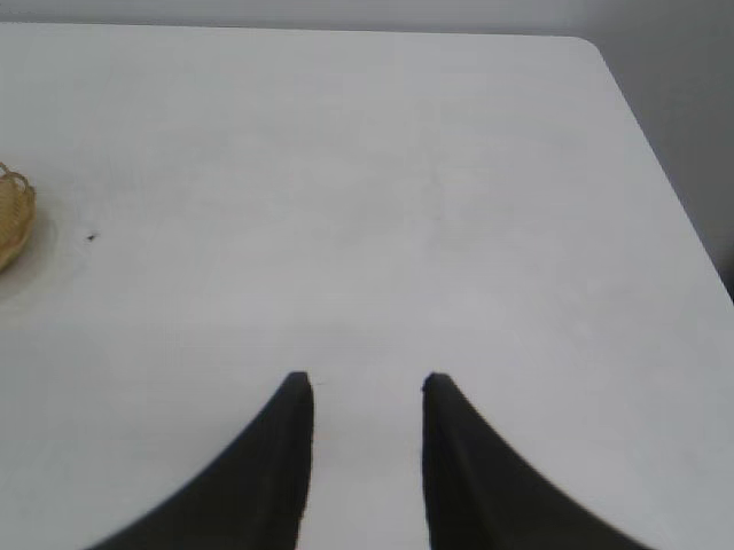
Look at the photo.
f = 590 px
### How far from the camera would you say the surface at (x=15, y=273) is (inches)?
About 14.9 in.

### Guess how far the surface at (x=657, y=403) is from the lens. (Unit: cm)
Close to 33.6 cm.

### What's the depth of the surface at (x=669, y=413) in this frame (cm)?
The surface at (x=669, y=413) sits about 33.3 cm away.

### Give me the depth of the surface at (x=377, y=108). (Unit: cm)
It's 49.2 cm away.

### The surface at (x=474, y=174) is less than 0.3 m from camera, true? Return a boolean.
False

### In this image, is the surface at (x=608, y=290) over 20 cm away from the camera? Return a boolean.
True

